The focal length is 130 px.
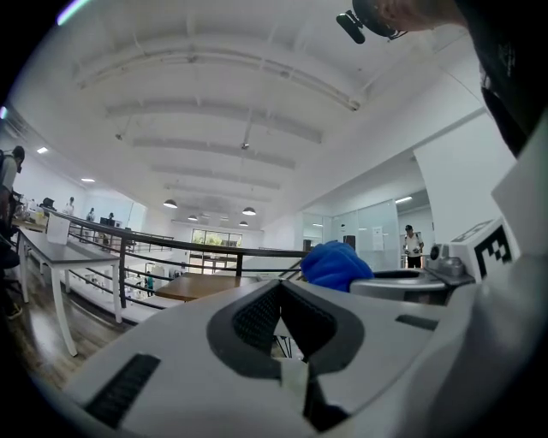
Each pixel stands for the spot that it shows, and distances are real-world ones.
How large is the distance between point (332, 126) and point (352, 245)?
8.307 ft

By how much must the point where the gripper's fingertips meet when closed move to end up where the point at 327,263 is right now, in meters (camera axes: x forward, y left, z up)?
(0.036, -0.054, -0.001)

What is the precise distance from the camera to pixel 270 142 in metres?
3.085

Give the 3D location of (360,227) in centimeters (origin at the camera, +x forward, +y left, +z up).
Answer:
(362.4, -260.1, -28.4)

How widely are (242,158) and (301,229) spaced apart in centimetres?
290.8

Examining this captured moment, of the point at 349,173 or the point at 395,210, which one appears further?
the point at 395,210

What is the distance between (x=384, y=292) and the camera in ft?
0.302

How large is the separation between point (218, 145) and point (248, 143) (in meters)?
0.873

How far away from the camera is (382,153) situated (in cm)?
135.0

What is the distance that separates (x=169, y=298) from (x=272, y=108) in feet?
10.103

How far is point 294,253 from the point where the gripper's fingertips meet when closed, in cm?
148.1

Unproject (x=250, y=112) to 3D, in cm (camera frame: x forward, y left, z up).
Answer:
(206.9, 50.3, 204.6)

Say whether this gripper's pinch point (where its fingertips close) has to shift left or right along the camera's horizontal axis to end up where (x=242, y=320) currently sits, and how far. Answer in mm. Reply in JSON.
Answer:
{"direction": "left", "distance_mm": 26}

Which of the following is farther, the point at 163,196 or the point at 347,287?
the point at 163,196

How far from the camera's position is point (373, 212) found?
3248 millimetres

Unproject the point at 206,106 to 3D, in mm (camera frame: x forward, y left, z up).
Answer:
(1930, 1400, 2249)

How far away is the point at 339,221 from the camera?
443.7cm

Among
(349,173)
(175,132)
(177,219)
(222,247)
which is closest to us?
(222,247)

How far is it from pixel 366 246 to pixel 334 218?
1661 millimetres

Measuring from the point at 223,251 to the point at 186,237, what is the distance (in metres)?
5.801

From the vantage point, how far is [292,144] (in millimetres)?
3102

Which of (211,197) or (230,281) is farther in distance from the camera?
(211,197)

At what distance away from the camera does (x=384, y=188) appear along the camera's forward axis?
290.4 cm

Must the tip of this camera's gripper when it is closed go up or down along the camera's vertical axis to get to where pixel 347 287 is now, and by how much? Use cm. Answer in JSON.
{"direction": "down", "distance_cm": 2.4}

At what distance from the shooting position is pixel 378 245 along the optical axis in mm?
2973

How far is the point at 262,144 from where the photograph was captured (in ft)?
10.378

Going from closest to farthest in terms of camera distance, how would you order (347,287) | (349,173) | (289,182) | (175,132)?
(347,287) → (349,173) → (175,132) → (289,182)
